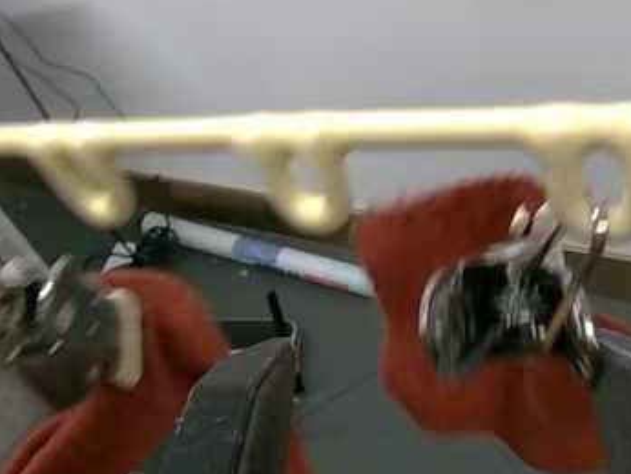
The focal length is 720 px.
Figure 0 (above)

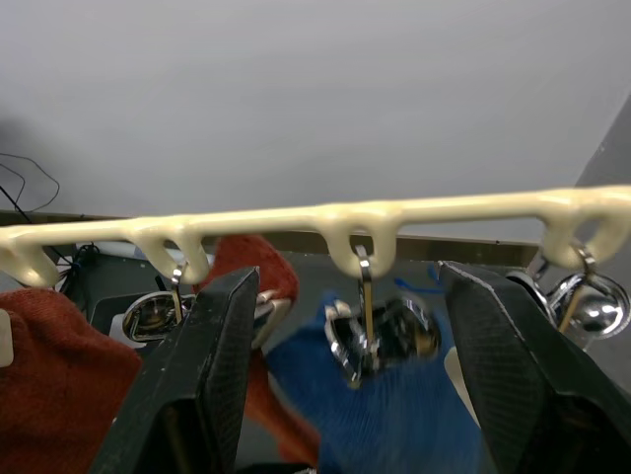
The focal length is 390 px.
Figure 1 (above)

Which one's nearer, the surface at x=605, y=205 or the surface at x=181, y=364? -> surface at x=181, y=364
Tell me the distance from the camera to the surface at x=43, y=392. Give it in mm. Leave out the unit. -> 156
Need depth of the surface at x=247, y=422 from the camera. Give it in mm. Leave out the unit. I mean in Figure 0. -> 75
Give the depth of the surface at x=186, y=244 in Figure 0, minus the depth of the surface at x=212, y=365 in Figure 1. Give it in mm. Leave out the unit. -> 1349
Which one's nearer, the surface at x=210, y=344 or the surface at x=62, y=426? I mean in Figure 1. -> surface at x=210, y=344
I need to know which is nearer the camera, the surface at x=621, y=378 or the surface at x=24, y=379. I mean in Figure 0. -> surface at x=621, y=378
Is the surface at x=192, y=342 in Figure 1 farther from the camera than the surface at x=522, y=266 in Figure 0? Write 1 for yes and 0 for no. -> 0
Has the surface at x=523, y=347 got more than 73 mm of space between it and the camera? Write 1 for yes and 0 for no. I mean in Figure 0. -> 1
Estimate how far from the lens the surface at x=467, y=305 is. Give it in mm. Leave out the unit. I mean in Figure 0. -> 98
